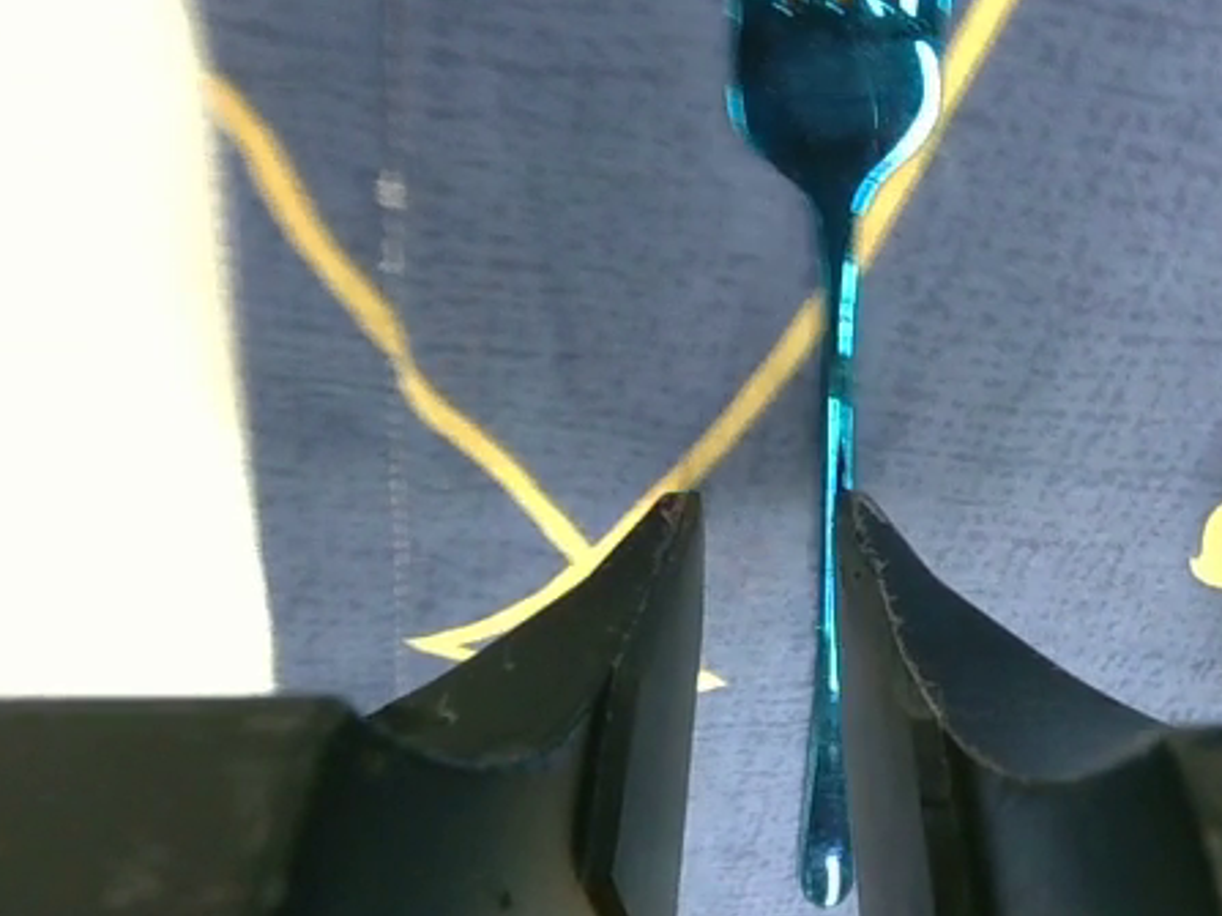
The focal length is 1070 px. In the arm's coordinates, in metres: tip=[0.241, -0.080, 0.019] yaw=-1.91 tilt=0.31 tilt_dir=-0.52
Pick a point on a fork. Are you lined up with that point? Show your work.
Fork: at (837, 80)
Where the gripper would land: (762, 497)
Gap right in the image ≈ 0.009 m
Gap up in the image ≈ 0.061 m
Image right, in the arm's axes = (cos(yaw), sin(yaw)) = (cos(-1.91), sin(-1.91)) = (-0.333, -0.943)
Image up, in the arm's axes = (-sin(yaw), cos(yaw)) = (0.943, -0.333)
Move = gap right × image right + gap up × image up = 0.009 × (-0.333, -0.943) + 0.061 × (0.943, -0.333) = (0.055, -0.029) m
Target = tip + move = (0.241, -0.080) + (0.055, -0.029) = (0.296, -0.109) m
Length of the move = √(0.055² + (-0.029)²) = 0.062 m
Lined up (within 0.02 m)? 0.062 ≥ 0.02, so no
